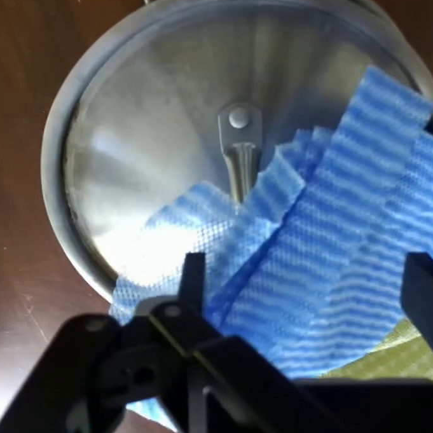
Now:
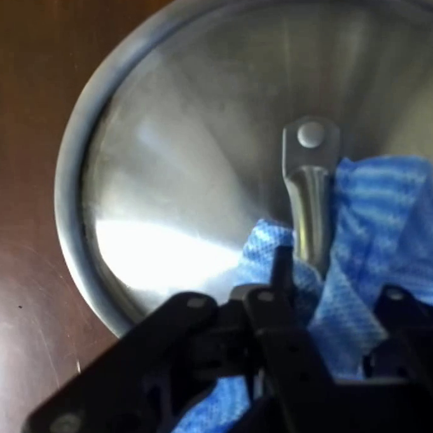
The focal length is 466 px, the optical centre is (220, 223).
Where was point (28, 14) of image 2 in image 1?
[0, 89]
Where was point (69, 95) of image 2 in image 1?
hidden
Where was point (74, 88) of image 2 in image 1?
hidden
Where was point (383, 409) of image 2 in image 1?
on the gripper
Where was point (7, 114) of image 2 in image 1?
[8, 174]
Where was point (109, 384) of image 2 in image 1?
on the gripper
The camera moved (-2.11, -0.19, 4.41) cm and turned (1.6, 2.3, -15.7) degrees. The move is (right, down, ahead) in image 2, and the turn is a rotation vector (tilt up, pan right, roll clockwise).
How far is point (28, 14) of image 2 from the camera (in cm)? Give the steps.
Same point in image 1: (0, 89)
Lens distortion: small
Without the rotation = (0, 89) rotated by (-1.6, -2.3, 15.7) degrees = (23, 43)
Disparity in y = 43 - 14 = 29 px
Pixels from centre = 43 - 223 = -180 px
Depth = (focal length * move down - pixels from centre * move ahead) / disparity = (466 * (-0.19) - (-180) * 4.41) / 29 = (-88.54 - (-793.8)) / 29 = 705.26 / 29 = 24.3 cm
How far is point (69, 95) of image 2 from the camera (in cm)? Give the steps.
Same point in image 1: hidden, so can't triangulate
Depth ~ 25.6 cm
